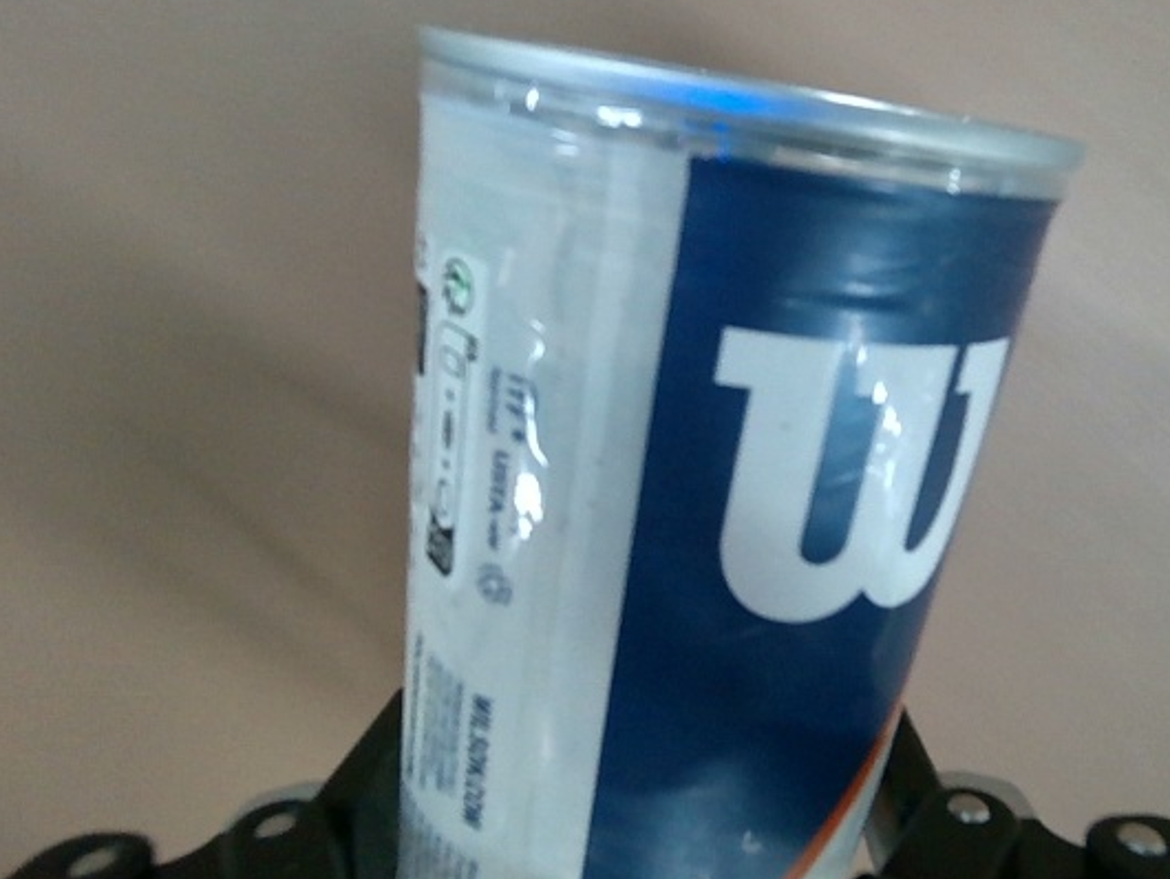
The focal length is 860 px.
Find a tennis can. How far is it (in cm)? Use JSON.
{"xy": [720, 506], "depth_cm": 8.6}
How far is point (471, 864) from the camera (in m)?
0.105
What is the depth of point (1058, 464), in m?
0.226
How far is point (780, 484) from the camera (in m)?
0.086
